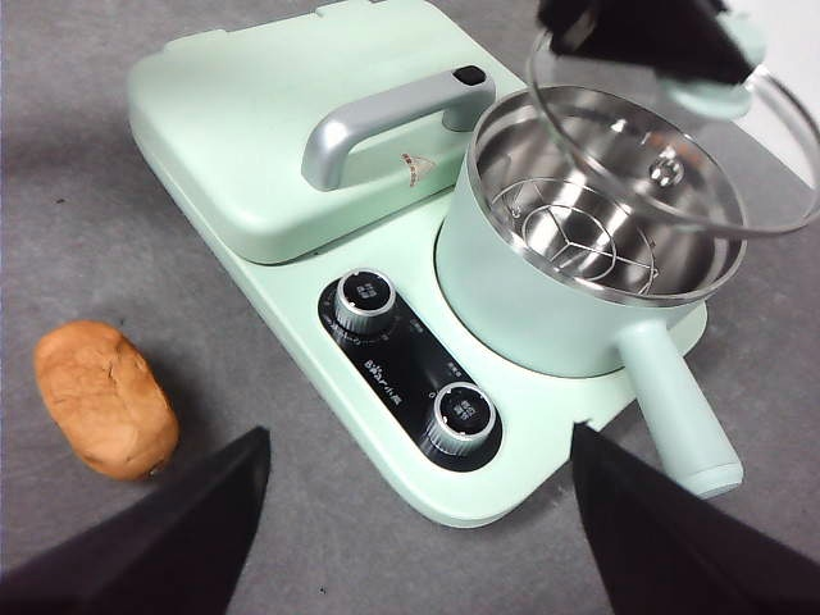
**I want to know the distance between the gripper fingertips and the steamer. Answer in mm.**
around 182 mm

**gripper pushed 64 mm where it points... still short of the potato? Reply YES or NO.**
YES

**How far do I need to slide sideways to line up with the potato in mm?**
158 mm to the left

